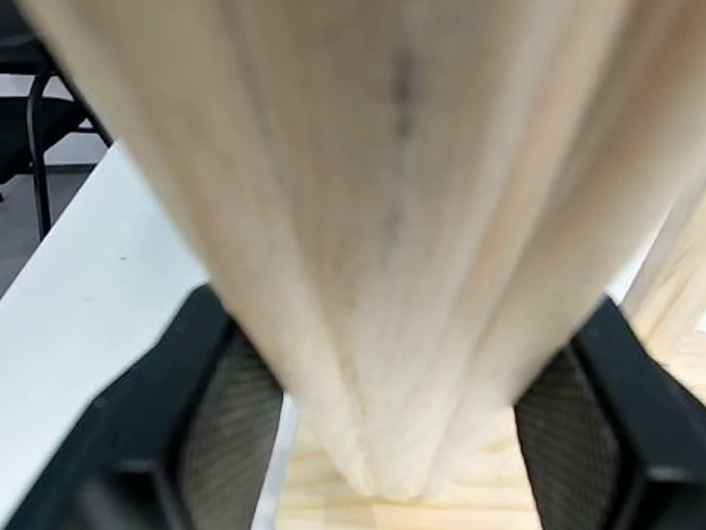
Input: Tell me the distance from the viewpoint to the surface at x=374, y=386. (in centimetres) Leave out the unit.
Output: 7.3
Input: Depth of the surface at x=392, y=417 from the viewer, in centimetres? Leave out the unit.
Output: 8.1
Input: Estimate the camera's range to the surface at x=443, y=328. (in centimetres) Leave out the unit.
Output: 6.1
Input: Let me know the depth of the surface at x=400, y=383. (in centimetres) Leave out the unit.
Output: 7.1
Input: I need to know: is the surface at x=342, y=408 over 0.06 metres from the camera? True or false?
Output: true
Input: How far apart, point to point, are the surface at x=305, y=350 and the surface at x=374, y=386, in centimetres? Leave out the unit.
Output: 1.3
